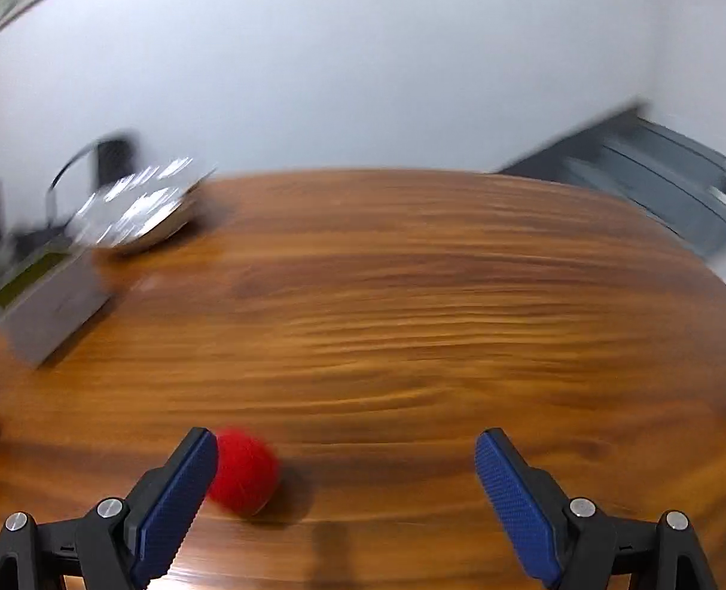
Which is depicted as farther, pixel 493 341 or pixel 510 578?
pixel 493 341

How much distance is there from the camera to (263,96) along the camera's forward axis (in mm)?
1512

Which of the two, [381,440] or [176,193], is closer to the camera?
[381,440]

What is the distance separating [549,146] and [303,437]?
1927mm

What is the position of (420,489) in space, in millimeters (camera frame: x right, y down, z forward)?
(30, 96, 164)

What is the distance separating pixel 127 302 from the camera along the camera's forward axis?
0.292 meters

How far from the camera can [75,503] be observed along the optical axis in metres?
0.136

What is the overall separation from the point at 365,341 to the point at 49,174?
2.526 meters

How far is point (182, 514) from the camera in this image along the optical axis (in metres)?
0.072

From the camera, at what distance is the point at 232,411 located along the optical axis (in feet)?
0.659

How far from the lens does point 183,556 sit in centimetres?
12.6

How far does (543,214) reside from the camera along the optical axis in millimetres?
464

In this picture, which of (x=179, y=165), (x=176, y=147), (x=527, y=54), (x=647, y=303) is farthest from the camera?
(x=176, y=147)

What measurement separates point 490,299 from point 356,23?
1595 millimetres

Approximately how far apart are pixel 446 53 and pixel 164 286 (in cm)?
164.1

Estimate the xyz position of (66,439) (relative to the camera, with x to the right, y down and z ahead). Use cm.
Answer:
(-19.4, 8.9, 16.9)

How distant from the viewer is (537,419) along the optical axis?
19.7cm

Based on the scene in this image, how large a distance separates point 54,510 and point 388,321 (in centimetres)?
26.3

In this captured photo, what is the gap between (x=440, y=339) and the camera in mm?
255

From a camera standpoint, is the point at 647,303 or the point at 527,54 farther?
the point at 527,54

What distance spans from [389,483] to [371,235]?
27.1 centimetres

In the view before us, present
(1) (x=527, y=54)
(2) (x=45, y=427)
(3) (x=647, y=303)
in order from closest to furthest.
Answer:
(2) (x=45, y=427) < (3) (x=647, y=303) < (1) (x=527, y=54)

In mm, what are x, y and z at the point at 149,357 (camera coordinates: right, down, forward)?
(-157, 43, 235)
